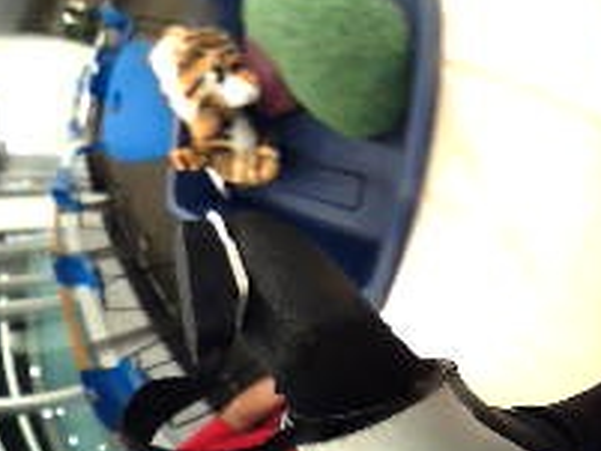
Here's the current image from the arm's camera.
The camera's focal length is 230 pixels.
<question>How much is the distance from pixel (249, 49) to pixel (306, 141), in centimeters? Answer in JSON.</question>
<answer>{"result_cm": 11.8}</answer>
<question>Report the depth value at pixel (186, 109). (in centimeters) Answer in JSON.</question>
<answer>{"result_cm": 18.8}</answer>
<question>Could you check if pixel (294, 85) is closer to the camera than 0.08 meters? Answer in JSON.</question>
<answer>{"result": false}</answer>
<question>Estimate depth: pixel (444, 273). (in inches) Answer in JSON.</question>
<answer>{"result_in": 8.2}</answer>
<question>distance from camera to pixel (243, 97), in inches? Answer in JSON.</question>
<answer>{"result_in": 7.8}</answer>
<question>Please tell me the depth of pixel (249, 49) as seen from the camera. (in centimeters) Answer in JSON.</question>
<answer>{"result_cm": 18.9}</answer>
